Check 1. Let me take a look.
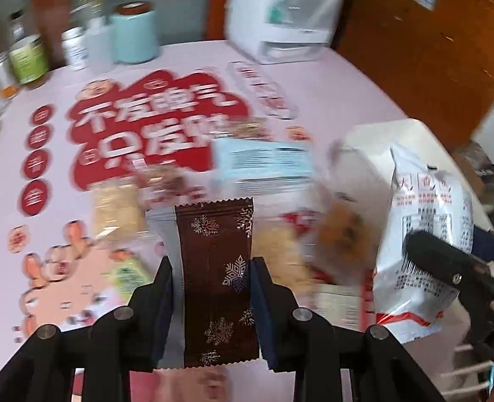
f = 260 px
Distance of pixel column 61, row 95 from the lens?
approx. 40.3 cm
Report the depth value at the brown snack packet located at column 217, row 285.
approx. 10.8 cm
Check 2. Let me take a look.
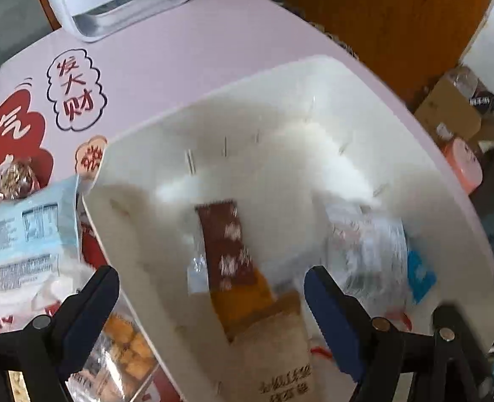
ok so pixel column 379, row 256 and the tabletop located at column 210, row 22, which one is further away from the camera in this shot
the tabletop located at column 210, row 22
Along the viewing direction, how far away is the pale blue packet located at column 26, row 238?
approx. 17.4 cm
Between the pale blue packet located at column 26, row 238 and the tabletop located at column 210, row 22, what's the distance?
approx. 41.7 cm
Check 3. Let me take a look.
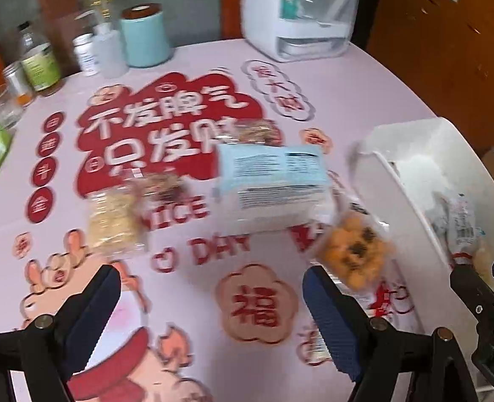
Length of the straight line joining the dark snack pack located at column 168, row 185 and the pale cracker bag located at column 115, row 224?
approx. 7.7 cm
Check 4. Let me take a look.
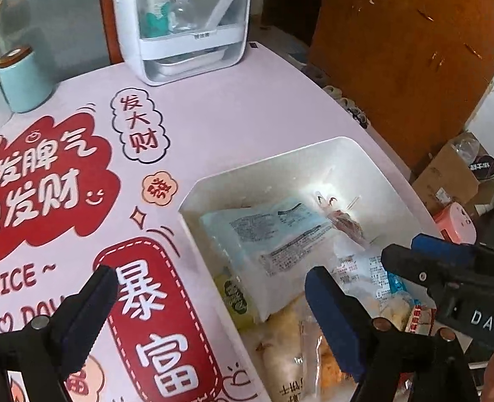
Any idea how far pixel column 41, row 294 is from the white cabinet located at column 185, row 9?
approx. 51.9 cm
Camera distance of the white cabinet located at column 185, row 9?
approx. 38.1 cm
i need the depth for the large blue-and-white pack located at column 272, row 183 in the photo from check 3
approx. 31.7 cm
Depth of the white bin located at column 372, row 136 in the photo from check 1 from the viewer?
approx. 39.3 cm
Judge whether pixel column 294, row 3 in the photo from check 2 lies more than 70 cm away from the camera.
yes
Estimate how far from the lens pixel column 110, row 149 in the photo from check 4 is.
approx. 36.7 cm
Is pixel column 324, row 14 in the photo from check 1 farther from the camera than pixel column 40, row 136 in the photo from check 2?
yes
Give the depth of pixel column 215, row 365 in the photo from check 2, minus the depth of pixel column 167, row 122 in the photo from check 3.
-22.2 cm
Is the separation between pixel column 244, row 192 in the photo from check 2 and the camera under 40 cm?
yes
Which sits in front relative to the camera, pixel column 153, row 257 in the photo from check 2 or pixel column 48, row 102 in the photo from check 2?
pixel column 153, row 257 in the photo from check 2
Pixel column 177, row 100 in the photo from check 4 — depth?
approx. 45.4 cm
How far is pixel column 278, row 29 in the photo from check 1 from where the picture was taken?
approx. 48.2 cm
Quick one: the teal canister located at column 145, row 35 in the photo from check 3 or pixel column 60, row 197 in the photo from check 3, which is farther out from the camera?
the teal canister located at column 145, row 35 in the photo from check 3
